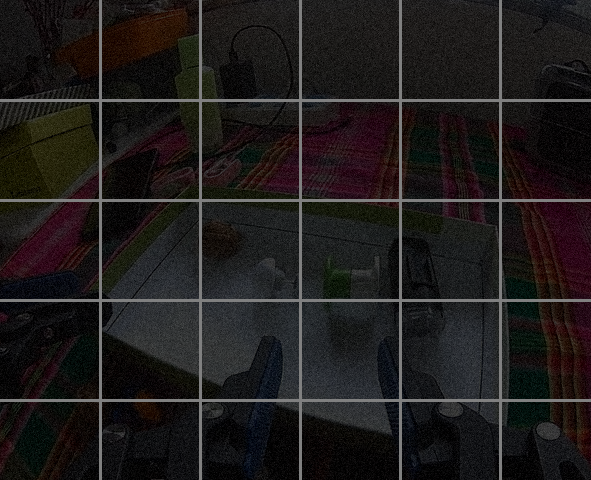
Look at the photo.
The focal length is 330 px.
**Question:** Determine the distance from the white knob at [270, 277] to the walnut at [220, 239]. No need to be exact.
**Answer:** About 2 inches apart.

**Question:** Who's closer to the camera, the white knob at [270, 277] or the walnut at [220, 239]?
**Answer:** the white knob

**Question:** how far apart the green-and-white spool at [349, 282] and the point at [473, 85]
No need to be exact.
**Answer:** Close to 20 inches.

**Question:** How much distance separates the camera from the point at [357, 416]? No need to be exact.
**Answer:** Around 6 inches.

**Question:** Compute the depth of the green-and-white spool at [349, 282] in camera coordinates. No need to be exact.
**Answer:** 7 inches, roughly.

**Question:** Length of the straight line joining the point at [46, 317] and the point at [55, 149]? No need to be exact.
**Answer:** The distance is about 16 inches.

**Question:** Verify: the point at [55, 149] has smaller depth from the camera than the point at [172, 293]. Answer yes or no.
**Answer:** no

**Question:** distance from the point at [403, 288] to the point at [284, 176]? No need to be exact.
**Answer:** Looks like 8 inches.

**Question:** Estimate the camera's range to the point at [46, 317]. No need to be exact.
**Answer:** Approximately 4 inches.

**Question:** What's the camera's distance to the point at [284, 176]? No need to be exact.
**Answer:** Roughly 13 inches from the viewpoint.

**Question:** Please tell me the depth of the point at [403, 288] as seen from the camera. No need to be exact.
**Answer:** 7 inches or so.

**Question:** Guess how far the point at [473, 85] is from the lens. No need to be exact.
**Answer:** 19 inches or so.

